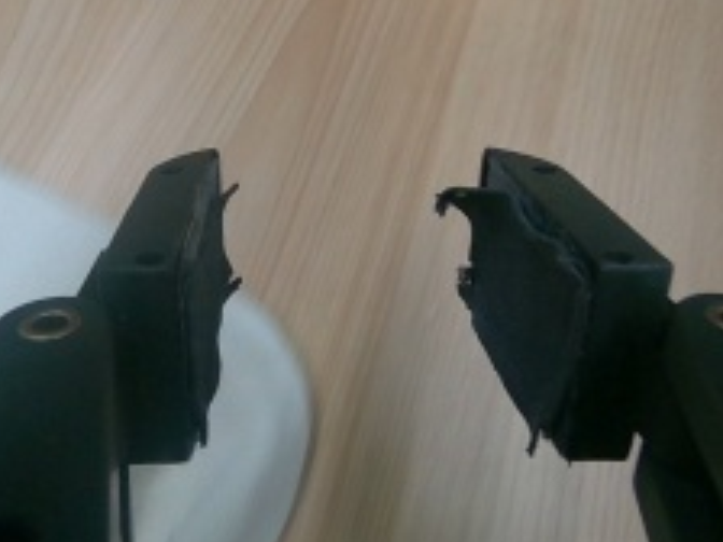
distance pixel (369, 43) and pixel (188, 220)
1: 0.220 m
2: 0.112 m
2
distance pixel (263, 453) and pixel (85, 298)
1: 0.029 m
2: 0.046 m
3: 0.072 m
3
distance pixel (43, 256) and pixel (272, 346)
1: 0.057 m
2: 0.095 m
1
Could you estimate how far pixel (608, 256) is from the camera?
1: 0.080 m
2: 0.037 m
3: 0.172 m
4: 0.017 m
1
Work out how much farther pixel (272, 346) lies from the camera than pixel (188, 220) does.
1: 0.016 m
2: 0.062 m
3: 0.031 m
2
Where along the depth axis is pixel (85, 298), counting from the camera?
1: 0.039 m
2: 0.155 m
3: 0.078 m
3
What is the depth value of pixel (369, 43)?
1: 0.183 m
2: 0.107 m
1
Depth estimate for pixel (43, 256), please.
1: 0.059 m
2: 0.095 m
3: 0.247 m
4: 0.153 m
4
